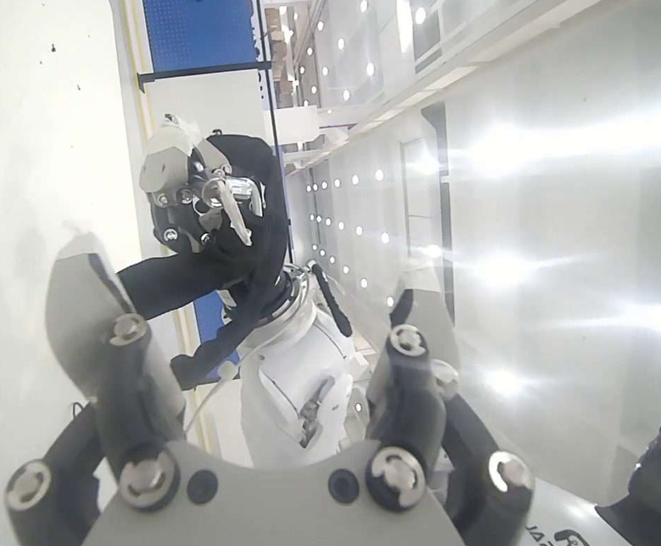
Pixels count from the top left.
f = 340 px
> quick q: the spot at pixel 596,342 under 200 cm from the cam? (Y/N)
N
